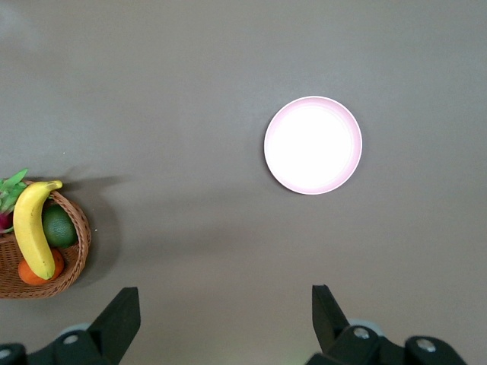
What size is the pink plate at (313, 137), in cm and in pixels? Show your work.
Physical size: about 19.7 cm
Opposite edges: (313, 96), (313, 194)
Apparent size = 194 - 96 = 98 px
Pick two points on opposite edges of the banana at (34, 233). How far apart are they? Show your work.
Physical size: about 16.7 cm
Opposite edges: (31, 269), (39, 181)
Apparent size = sqrt((39 - 31)^2 + (269 - 181)^2) = 88 px
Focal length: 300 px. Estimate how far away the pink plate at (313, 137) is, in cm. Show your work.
Distance from the camera = focal length * physical size / apparent size = 300 * 19.7 / 98 = 60.3 cm
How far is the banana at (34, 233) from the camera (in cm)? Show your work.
Distance from the camera = focal length * physical size / apparent size = 300 * 16.7 / 88 = 56.9 cm
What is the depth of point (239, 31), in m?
0.584
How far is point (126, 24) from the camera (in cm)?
58.7
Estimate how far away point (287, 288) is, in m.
0.652
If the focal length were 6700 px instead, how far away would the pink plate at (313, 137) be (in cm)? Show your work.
Distance from the camera = focal length * physical size / apparent size = 6700 * 19.7 / 98 = 1346.8 cm
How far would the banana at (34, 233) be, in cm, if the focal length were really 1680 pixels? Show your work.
Distance from the camera = focal length * physical size / apparent size = 1680 * 16.7 / 88 = 318.8 cm
